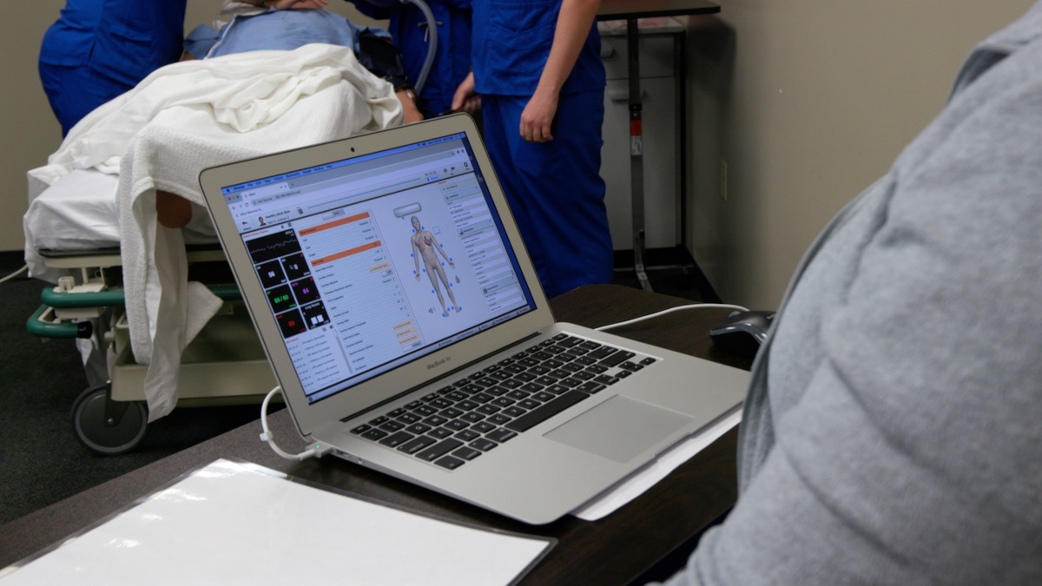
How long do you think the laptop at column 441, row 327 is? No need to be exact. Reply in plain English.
The overall length of the laptop at column 441, row 327 works out to 37 cm.
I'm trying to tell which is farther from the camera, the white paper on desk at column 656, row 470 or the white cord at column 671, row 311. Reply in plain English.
For the white paper on desk at column 656, row 470 versus the white cord at column 671, row 311, the deeper object is the white cord.
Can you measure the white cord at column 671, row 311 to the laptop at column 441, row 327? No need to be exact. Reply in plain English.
The vector from the white cord at column 671, row 311 to the laptop at column 441, row 327 has a length of 23 cm.
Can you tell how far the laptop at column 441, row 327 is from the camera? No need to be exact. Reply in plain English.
The estimated depth of the laptop at column 441, row 327 from the camera is 105 cm.
